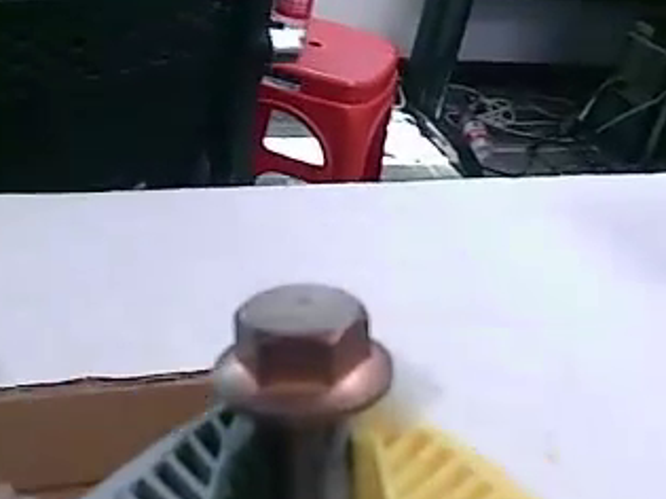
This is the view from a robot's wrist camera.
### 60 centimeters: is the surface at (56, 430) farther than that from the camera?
No.

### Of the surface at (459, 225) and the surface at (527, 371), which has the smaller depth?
The surface at (527, 371).

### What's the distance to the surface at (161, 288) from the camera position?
47.7 centimeters.

